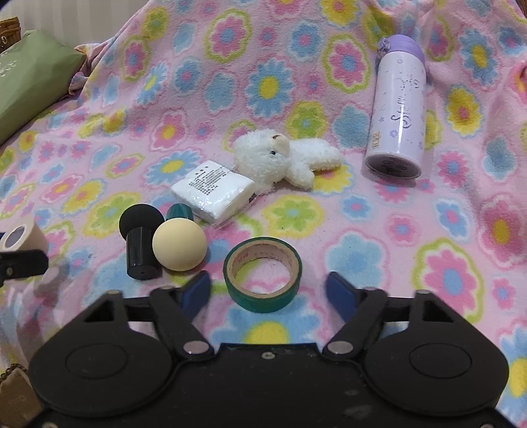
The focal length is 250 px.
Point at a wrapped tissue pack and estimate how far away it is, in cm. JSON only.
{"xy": [214, 189], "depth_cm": 19.4}
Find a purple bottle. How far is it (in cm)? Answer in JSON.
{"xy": [399, 109], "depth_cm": 21.2}
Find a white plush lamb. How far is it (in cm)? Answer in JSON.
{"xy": [280, 158], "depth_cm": 21.4}
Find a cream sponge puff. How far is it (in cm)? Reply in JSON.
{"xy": [179, 245], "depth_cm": 15.4}
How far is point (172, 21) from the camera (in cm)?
26.5
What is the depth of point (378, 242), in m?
0.180
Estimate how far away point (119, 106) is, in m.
0.330
